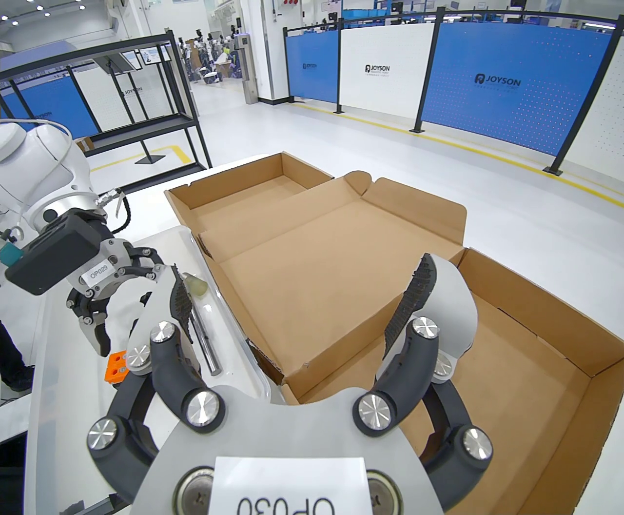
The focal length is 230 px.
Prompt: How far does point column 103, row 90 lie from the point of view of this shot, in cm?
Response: Estimated at 330.3 cm.

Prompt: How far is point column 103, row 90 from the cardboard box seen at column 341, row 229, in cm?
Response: Straight line: 472.4 cm.

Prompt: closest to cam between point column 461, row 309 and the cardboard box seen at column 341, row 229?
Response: Point column 461, row 309.

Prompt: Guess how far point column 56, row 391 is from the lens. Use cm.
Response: 28.9 cm from the camera.

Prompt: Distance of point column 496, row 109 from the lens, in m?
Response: Estimated at 2.132 m.

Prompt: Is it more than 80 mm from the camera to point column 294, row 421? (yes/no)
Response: No

